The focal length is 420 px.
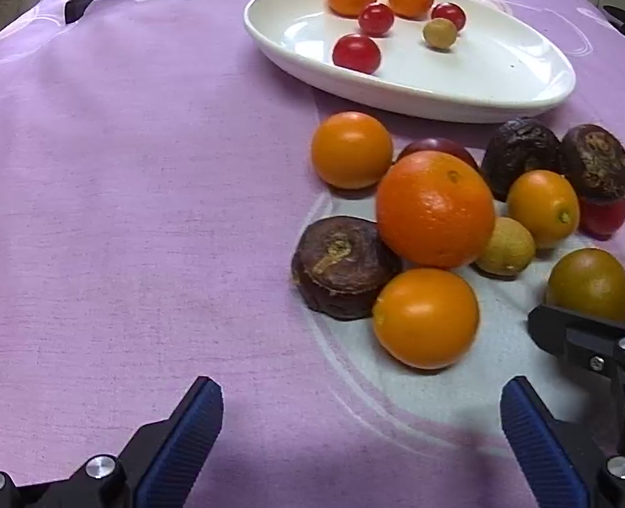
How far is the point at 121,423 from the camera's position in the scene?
0.129 meters

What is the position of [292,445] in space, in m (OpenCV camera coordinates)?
(-0.008, 0.063, 0.127)

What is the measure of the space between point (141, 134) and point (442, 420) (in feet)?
0.718

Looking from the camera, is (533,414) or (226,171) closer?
(533,414)

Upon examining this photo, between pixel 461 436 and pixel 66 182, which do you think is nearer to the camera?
pixel 461 436

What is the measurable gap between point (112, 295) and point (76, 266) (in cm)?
2.8

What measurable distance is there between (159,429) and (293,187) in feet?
0.448

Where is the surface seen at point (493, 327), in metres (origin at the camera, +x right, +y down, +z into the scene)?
(0.072, 0.029, 0.154)

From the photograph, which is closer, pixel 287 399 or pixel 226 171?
pixel 287 399

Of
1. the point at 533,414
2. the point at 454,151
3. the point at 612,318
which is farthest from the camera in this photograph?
the point at 454,151

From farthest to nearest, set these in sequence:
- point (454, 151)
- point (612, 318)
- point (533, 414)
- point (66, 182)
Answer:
point (66, 182)
point (454, 151)
point (612, 318)
point (533, 414)

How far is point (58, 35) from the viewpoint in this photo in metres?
0.340

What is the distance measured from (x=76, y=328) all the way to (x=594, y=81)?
1.467 feet

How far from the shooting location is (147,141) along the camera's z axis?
0.223 meters

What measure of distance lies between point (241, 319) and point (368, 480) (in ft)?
0.246

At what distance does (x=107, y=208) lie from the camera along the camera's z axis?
0.191 m

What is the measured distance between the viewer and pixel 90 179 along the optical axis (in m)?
0.204

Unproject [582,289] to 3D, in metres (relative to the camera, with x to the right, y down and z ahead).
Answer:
(0.100, 0.012, 0.131)

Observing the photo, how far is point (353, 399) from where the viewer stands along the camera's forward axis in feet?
0.450

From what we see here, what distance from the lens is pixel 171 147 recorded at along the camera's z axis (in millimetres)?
219

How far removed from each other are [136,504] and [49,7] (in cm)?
61.3

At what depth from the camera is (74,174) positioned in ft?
0.680

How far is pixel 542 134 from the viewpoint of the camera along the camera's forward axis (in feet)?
0.580
